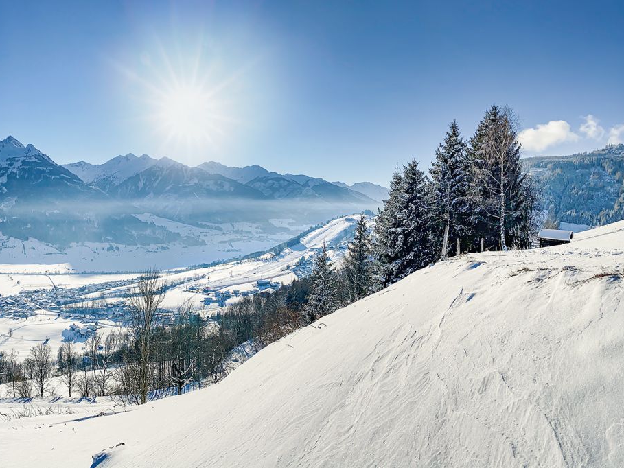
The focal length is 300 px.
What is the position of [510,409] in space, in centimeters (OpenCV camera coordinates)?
(192, 170, 294)

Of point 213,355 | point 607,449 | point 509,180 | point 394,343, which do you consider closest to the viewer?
point 607,449

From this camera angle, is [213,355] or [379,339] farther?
[213,355]

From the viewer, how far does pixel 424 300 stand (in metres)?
6.12

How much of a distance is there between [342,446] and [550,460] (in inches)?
73.1

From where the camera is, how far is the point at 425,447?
296 cm

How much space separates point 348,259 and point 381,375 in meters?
28.3

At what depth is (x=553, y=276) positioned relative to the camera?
4.47m

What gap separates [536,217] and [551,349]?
39.0 metres

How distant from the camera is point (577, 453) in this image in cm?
244

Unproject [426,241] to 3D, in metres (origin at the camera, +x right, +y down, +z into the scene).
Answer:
(8.60, 0.57, 22.80)

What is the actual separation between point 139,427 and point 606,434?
776cm

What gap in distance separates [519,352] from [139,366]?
77.9 feet

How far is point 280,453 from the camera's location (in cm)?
349

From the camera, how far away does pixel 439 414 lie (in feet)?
10.5

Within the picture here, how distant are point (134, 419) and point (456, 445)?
7.86m

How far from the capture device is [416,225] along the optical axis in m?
22.2

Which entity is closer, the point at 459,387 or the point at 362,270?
the point at 459,387

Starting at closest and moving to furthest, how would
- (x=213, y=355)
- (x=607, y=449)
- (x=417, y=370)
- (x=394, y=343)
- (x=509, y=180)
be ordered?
(x=607, y=449) < (x=417, y=370) < (x=394, y=343) < (x=509, y=180) < (x=213, y=355)

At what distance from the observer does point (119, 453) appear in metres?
5.03

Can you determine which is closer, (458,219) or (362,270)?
(458,219)

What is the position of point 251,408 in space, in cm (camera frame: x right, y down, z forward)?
(-98, 286, 495)

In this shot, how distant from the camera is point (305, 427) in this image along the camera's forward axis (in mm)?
3725
